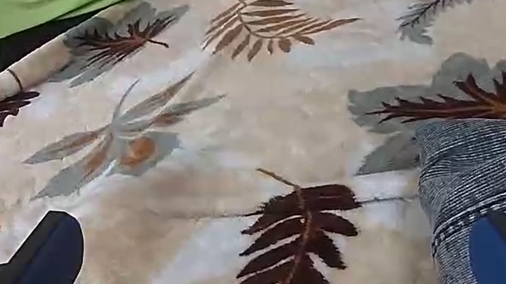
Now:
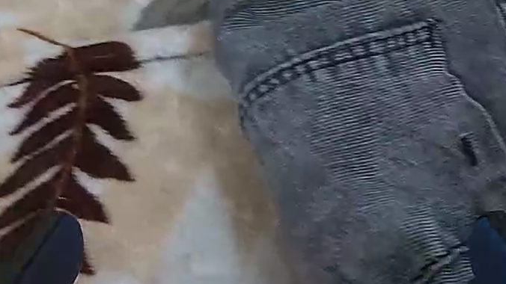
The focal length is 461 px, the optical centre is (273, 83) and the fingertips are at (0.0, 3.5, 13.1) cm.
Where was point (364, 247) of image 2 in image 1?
out of view
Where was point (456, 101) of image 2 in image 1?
out of view
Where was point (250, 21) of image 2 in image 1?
[448, 168]
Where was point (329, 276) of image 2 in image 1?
out of view
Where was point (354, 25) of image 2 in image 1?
out of view
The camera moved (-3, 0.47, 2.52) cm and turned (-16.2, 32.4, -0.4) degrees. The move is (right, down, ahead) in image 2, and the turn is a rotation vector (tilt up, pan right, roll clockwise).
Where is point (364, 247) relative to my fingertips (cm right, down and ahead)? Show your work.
Match in image 1: out of view, so can't triangulate
Estimated depth ≈ 13.0 cm
Right of the camera ≈ 2.7 cm
Down from the camera ≈ 4.9 cm
From the fingertips = (right, down, depth) - fingertips = (2.7, 4.9, 13.0) - (0.0, 3.5, 13.1) = (2.7, 1.4, -0.1) cm
Between the fingers? maybe
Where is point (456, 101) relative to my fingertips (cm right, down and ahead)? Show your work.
Match in image 1: out of view, so can't triangulate
Estimated depth ≈ 16.5 cm
Right of the camera ≈ 6.9 cm
Down from the camera ≈ 0.7 cm
From the fingertips = (right, down, depth) - fingertips = (6.9, 0.7, 16.5) - (0.0, 3.5, 13.1) = (6.9, -2.8, 3.4) cm
Between the fingers? no
